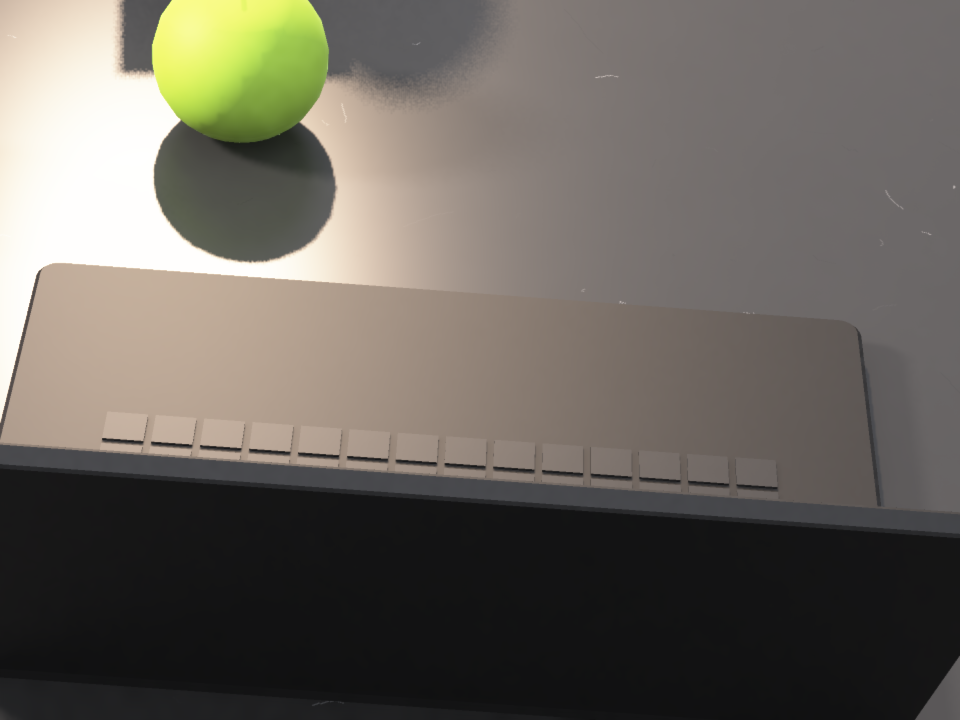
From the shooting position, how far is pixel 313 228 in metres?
1.273

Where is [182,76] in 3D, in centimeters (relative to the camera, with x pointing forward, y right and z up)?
(128.0, -13.0, 12.4)

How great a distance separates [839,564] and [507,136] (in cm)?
49.3

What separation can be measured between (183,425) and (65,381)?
0.178 feet

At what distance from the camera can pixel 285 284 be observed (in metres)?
1.221

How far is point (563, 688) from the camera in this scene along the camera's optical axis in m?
1.025

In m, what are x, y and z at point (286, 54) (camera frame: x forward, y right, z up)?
(1.277, -0.084, 0.133)

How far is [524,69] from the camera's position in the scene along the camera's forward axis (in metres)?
1.383

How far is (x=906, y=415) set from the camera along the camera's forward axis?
1.202 m

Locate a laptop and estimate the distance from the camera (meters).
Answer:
[452, 546], 0.890 meters

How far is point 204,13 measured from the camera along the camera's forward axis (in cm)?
127.7

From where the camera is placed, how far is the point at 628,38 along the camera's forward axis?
1.410 metres

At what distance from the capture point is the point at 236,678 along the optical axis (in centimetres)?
103.8

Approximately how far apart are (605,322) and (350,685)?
0.796 feet

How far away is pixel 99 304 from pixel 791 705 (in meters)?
0.348

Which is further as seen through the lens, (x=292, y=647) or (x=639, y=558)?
(x=292, y=647)

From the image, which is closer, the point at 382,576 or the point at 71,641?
the point at 382,576
